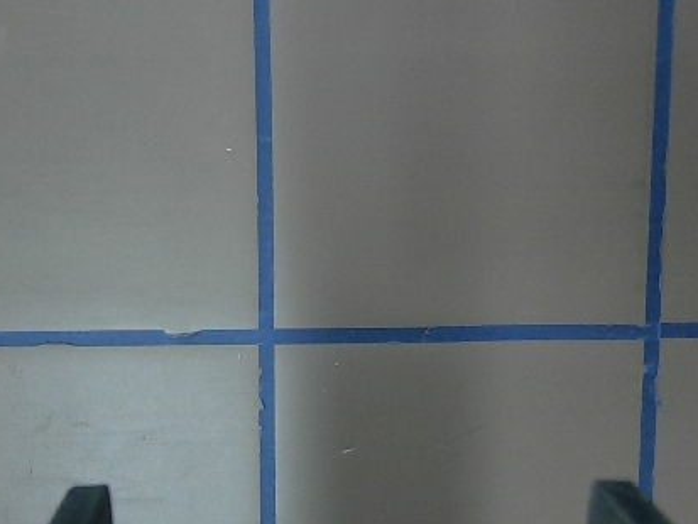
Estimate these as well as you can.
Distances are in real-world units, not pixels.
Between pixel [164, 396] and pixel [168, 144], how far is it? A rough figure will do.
16 centimeters

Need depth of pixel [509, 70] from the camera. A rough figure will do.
49 centimeters

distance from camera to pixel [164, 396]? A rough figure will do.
49 centimeters

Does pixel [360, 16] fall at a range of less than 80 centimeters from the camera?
yes

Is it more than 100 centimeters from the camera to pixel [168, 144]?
no

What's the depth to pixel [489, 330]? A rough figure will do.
50 centimeters

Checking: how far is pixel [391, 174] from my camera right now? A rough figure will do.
49 centimeters

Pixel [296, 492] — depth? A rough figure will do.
49 centimeters

